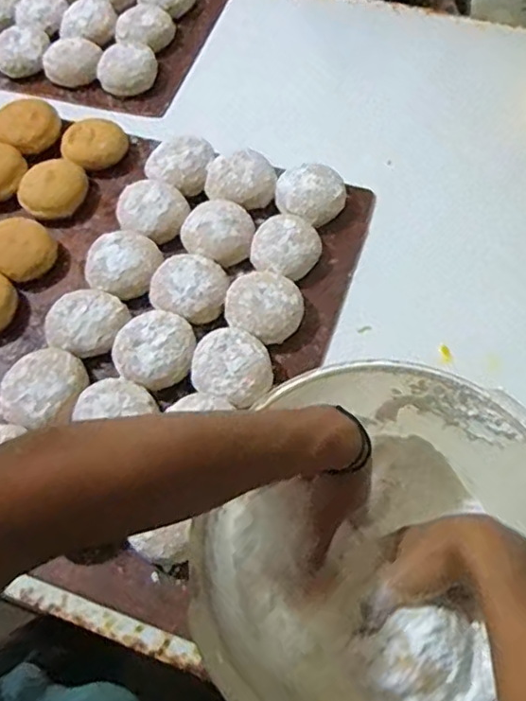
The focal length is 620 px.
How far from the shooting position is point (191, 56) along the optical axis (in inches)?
37.52

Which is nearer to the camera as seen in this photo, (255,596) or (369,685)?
(369,685)

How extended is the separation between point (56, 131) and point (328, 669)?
2.500 feet

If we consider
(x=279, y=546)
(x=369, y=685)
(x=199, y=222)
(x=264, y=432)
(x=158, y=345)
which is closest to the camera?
(x=264, y=432)

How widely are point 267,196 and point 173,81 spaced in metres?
0.292

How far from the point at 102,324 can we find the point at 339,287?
0.933ft

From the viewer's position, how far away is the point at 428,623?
413 millimetres

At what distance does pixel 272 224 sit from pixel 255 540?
1.345 ft

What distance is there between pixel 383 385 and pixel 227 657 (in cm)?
21.4

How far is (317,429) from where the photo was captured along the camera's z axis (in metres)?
0.413

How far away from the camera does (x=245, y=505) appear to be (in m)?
0.479

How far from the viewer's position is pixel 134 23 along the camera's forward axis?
95.3cm

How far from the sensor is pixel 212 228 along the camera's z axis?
2.465 feet

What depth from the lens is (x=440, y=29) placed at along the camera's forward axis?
95.8 centimetres

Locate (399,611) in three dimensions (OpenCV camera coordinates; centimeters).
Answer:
(9.4, 17.9, 42.6)

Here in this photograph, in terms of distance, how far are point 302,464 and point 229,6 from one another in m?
0.883

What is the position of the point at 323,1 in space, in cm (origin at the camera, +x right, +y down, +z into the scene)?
(9.9, -57.6, 100.2)

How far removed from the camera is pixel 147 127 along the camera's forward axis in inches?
35.42

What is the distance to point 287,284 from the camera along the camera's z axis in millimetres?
714

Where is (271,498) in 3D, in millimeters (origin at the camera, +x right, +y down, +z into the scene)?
(7, 114, 479)

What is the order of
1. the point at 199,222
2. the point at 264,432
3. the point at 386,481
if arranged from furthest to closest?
the point at 199,222 > the point at 386,481 > the point at 264,432

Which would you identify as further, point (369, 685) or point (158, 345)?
point (158, 345)

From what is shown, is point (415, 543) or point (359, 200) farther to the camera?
point (359, 200)
